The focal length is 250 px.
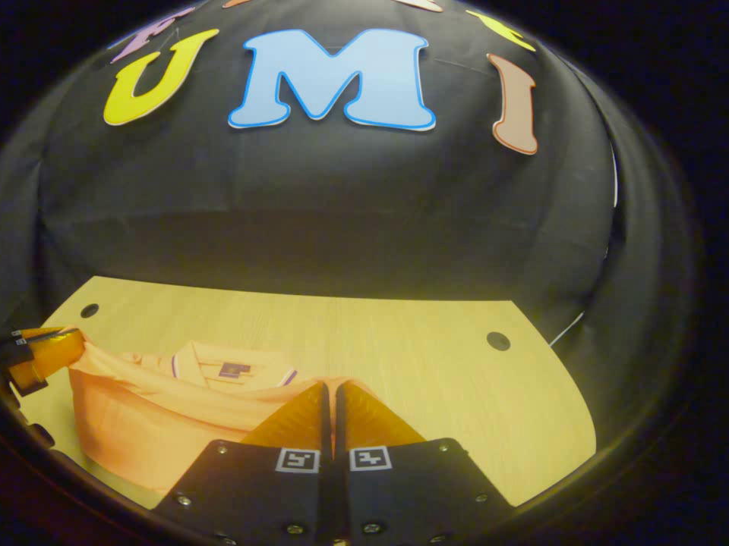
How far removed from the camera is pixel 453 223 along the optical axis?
16.99 inches

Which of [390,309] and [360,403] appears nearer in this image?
[360,403]

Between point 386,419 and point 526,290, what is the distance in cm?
60.8

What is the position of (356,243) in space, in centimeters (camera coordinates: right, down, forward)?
(-1.3, -5.9, 42.0)

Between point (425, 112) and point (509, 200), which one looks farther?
point (509, 200)

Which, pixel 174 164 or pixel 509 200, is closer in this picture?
pixel 174 164

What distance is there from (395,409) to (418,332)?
6.94 inches

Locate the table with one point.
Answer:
[451,393]

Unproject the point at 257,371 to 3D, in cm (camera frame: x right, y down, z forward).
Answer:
(-13.7, 14.8, 27.3)

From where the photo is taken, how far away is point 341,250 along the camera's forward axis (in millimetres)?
423

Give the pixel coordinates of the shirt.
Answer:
[147,418]

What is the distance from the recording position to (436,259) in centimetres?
46.5

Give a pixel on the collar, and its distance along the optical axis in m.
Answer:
[231,365], 0.269 m

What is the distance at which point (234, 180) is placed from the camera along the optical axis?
12.94 inches

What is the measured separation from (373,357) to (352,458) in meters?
0.285

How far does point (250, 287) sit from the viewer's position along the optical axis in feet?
1.401

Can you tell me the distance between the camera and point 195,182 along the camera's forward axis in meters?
0.313

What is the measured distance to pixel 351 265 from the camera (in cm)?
44.0

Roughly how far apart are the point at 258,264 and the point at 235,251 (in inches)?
1.98

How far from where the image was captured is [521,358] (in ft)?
1.161
